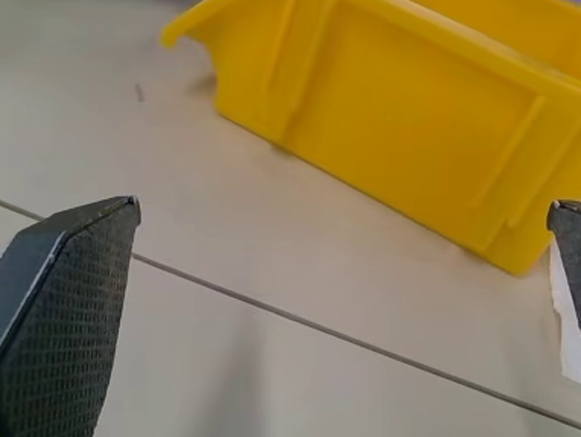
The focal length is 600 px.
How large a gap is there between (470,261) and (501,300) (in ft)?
0.073

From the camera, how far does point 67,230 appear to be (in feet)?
0.247

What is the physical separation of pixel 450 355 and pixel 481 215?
0.071 metres

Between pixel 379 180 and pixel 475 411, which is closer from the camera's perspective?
pixel 475 411

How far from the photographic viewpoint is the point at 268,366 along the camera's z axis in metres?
0.168

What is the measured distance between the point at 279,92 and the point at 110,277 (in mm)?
177

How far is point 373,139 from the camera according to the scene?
0.807ft

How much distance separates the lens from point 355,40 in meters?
0.229

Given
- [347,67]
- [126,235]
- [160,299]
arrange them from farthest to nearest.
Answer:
[347,67], [160,299], [126,235]

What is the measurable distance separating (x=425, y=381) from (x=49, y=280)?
0.138 metres

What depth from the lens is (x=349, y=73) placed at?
0.237 meters

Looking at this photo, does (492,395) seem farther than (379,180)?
No

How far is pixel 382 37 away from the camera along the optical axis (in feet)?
0.738

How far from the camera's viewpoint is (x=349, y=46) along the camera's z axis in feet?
0.758

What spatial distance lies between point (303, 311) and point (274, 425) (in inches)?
1.71

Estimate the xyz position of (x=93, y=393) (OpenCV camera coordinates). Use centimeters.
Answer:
(-2.6, 2.3, 8.1)

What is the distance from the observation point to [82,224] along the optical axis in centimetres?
7.8

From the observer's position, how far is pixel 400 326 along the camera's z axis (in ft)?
0.647

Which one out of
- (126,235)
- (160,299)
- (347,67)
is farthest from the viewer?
(347,67)

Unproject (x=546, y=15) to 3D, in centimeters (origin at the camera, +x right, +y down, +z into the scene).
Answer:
(13.2, -10.4, 30.4)

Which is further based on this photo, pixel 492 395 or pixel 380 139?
pixel 380 139

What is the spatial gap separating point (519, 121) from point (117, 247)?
17.8cm

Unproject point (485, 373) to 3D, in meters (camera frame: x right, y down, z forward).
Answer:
(0.062, 0.049, 0.192)
